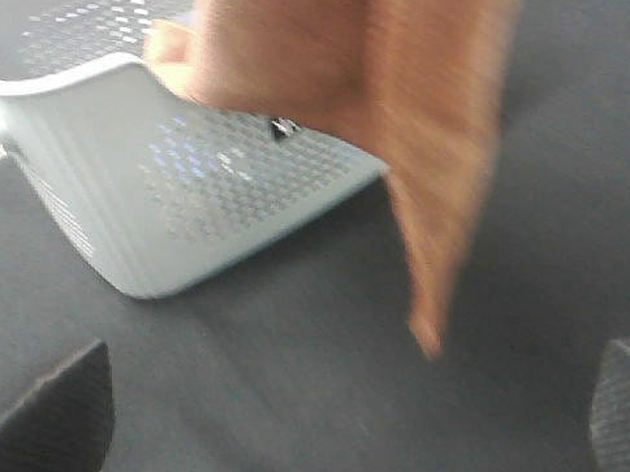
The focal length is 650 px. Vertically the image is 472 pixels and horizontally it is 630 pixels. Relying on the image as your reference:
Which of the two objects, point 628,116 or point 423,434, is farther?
point 628,116

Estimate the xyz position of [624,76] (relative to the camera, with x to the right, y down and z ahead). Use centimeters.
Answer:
(22.5, -11.7, 46.3)

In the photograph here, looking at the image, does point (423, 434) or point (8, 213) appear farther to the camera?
point (8, 213)

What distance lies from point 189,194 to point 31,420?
270 mm

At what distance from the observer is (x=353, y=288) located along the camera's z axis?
0.38 meters

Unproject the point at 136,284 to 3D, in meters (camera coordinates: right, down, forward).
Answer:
(-0.105, 0.028, 0.392)

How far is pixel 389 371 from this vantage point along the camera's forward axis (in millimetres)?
339

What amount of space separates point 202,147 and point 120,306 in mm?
122

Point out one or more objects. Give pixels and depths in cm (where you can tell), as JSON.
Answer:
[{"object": "basket", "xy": [197, 190], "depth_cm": 36.0}, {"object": "hanging towel", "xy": [379, 73]}]

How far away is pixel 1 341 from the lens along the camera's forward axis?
0.39m

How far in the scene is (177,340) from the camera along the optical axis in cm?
37.5

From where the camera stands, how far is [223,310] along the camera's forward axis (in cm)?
38.1

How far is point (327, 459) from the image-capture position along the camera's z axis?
1.044 feet

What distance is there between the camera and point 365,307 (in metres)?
0.36

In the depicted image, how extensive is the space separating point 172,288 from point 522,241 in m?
0.21

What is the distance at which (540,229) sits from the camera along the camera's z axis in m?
0.38

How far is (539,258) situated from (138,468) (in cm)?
23.9
